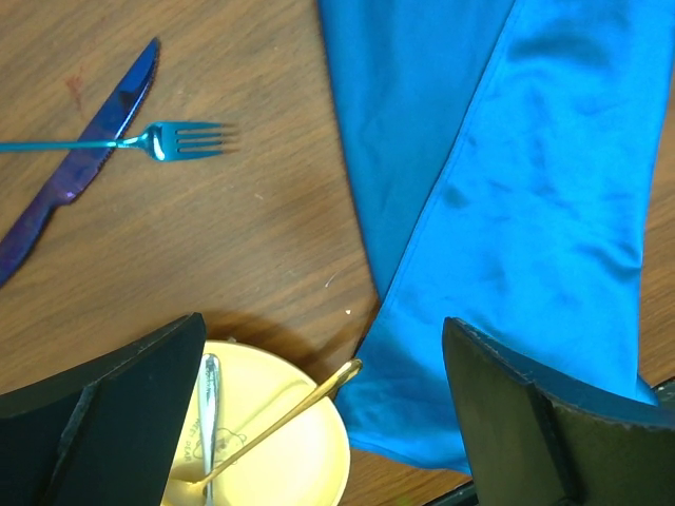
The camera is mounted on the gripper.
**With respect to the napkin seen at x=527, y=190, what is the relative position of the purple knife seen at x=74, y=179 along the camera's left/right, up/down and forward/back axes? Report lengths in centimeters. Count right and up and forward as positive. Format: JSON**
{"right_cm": -30.0, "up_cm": 0.3, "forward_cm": -2.6}

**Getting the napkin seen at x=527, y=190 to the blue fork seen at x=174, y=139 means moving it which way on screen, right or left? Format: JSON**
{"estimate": "left"}

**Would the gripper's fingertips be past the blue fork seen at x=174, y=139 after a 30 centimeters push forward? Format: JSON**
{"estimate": true}

